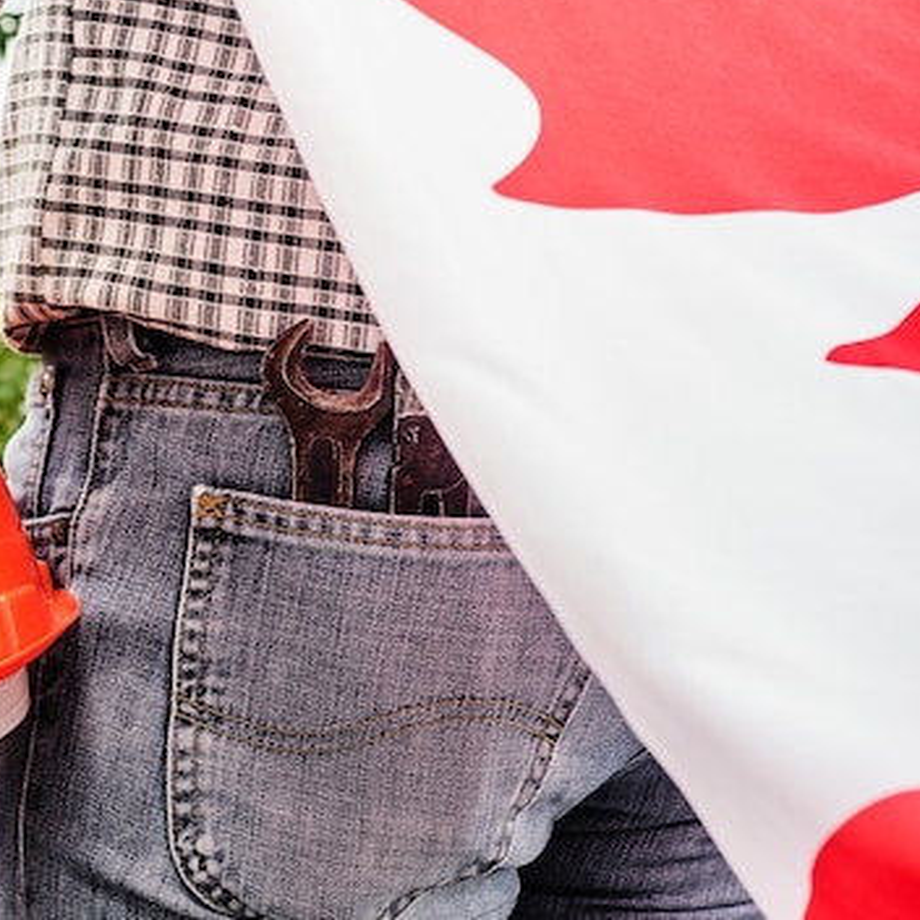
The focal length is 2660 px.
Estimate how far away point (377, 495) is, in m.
1.20
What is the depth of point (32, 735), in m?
1.28
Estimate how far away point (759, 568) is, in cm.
98.6
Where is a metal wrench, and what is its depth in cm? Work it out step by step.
Location: (325, 416)
Opposite edges: (304, 320), (343, 505)
Size in the image = sqrt((343 - 304)^2 + (505 - 320)^2) = 189 px
Real size: about 8.6 cm
Depth = focal length * real size / size in the image = 2660 * 8.6 / 189 = 121.0 cm
